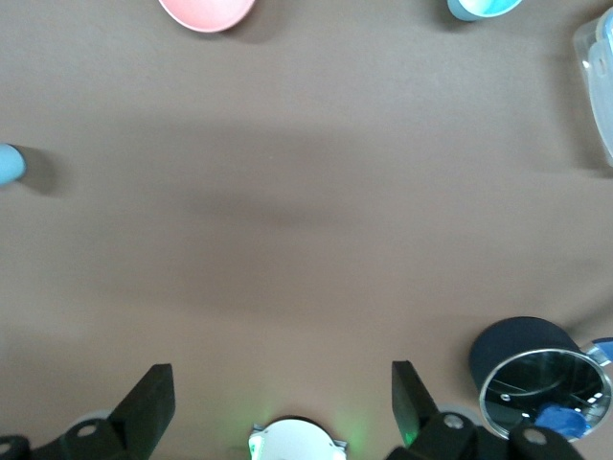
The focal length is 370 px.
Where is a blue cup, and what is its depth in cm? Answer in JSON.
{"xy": [11, 160], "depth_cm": 56.4}
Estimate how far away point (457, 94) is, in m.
0.47
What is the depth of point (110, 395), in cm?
74.6
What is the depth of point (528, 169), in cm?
49.5
